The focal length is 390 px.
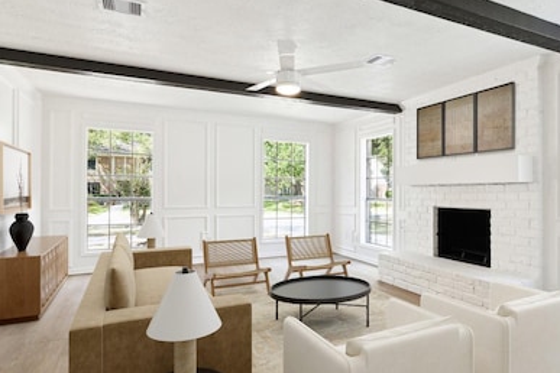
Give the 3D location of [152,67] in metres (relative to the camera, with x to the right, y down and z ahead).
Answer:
(-1.37, -1.31, 4.59)

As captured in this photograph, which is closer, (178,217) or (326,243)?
(326,243)

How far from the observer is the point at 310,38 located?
351 centimetres

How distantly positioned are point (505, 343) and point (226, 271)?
337 cm

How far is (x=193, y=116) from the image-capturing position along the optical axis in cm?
707

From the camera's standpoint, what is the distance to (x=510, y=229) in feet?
13.4

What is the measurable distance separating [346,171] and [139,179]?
3.73 m

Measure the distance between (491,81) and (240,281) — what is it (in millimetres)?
4039

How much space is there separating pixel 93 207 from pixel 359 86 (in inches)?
178

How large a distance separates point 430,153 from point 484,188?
1.02 m

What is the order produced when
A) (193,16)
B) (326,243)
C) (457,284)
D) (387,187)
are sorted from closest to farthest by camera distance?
(193,16)
(457,284)
(326,243)
(387,187)

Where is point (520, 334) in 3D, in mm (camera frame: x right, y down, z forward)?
(1399, 863, 2115)

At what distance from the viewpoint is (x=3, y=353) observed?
3368 mm

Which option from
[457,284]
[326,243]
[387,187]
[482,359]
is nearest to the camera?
[482,359]

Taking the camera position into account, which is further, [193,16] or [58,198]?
[58,198]

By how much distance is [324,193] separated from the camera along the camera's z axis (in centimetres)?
810

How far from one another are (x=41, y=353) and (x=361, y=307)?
2941mm

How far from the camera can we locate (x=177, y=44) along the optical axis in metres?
3.83

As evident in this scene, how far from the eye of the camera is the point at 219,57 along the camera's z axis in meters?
4.13

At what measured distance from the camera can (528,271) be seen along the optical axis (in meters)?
3.86

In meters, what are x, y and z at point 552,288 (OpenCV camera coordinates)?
(2.81, 1.05, 3.73)

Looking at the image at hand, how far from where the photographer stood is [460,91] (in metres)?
4.78
